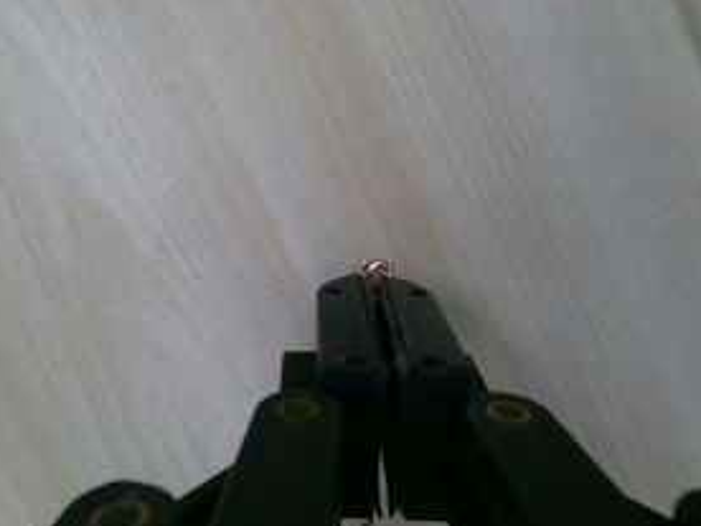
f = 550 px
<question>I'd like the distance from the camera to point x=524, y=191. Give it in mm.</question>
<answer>115 mm.</answer>
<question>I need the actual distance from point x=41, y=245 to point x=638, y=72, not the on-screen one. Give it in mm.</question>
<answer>128 mm.</answer>
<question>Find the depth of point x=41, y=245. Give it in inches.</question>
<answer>4.6 in.</answer>
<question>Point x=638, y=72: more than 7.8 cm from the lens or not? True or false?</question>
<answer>True.</answer>
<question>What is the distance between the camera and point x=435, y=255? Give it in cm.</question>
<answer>11.7 cm.</answer>
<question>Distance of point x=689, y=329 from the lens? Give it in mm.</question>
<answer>117 mm.</answer>
